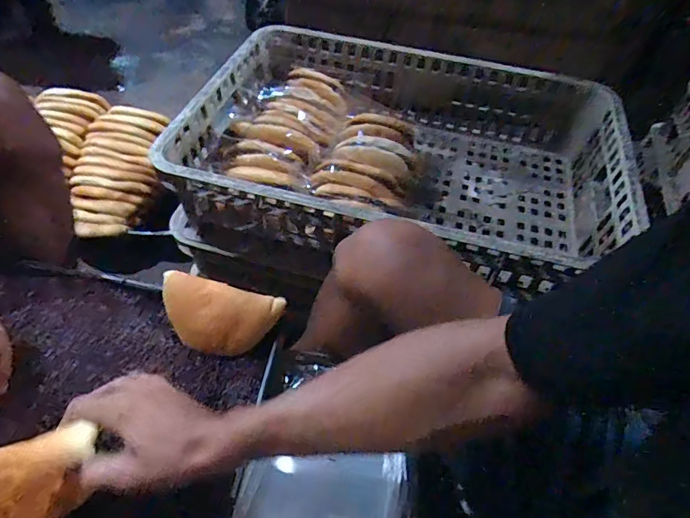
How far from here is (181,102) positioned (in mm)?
1696

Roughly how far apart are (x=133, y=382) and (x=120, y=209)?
0.626 metres

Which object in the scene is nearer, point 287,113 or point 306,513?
point 306,513

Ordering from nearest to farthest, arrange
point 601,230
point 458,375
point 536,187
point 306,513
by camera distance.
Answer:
1. point 458,375
2. point 306,513
3. point 601,230
4. point 536,187

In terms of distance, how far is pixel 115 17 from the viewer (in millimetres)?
1558

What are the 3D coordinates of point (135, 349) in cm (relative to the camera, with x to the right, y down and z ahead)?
(-23.2, 10.0, 49.1)

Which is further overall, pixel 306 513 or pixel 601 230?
pixel 601 230

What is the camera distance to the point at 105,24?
1565 millimetres

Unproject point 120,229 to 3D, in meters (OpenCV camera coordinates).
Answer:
(-0.456, -0.059, 0.898)

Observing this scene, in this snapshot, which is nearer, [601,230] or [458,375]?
[458,375]

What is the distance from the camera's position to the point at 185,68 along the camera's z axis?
1586 millimetres

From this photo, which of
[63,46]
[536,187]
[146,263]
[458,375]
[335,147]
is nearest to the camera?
[458,375]

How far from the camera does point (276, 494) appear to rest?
1.359 ft

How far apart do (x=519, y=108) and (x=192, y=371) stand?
699 millimetres

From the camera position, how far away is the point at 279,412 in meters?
0.333

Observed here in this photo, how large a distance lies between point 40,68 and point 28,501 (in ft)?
5.619

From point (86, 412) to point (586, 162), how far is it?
0.778 metres

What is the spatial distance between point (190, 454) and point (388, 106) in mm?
706

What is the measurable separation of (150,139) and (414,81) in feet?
2.063

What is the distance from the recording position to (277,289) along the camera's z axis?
2.254 feet

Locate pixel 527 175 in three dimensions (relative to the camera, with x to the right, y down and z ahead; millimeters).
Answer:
(329, -150, 798)

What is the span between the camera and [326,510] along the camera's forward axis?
1.362ft

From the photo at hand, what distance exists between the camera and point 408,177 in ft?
2.247
